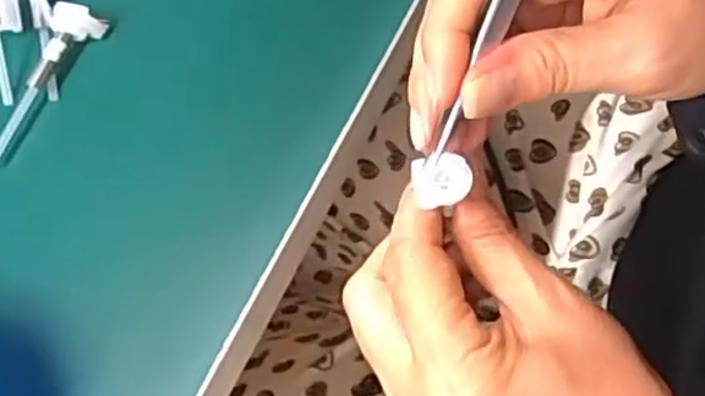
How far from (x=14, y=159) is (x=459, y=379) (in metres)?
0.197

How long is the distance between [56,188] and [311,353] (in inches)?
10.46

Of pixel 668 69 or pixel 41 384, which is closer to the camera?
pixel 668 69

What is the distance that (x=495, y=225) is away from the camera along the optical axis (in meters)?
0.269

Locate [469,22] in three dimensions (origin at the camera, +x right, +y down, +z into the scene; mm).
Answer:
(34, -51, 229)

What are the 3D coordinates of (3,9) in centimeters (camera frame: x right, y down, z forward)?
(-13.9, -7.7, 34.3)

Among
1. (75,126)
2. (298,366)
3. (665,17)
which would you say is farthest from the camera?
(298,366)

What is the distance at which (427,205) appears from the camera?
0.262m

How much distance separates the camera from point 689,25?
0.228 metres

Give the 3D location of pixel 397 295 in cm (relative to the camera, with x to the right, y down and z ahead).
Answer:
(1.5, 2.9, 25.4)

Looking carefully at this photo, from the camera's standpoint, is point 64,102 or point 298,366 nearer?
point 64,102

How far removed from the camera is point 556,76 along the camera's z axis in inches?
9.23

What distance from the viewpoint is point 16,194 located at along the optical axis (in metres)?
0.328

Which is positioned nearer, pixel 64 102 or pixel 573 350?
pixel 573 350

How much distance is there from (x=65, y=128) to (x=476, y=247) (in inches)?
6.80

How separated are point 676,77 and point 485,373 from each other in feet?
0.342

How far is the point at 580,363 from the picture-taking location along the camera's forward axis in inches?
9.29

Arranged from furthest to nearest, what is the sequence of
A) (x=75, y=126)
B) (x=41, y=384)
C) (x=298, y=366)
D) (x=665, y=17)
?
1. (x=298, y=366)
2. (x=75, y=126)
3. (x=41, y=384)
4. (x=665, y=17)

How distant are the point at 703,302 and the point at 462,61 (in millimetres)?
185

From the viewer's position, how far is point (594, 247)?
1.504 feet

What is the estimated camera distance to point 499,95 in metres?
0.234

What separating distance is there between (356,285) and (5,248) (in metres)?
0.136

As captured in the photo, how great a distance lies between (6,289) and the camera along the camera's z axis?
1.032 ft
